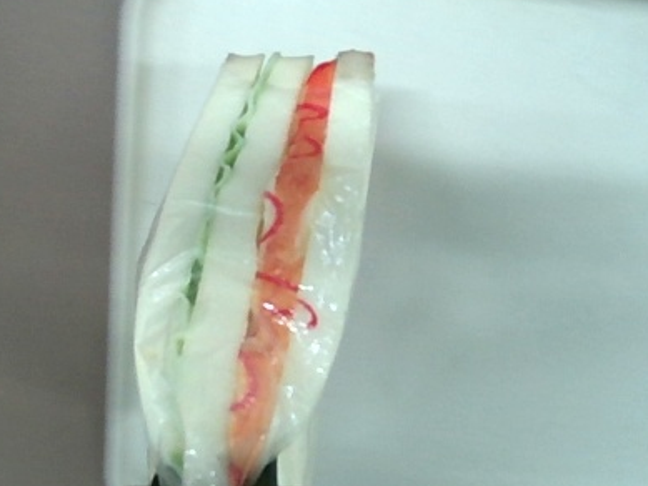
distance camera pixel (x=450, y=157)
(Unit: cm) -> 25.7 centimeters
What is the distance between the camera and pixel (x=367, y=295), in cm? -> 27.4 centimeters
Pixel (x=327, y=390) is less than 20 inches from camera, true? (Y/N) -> Y
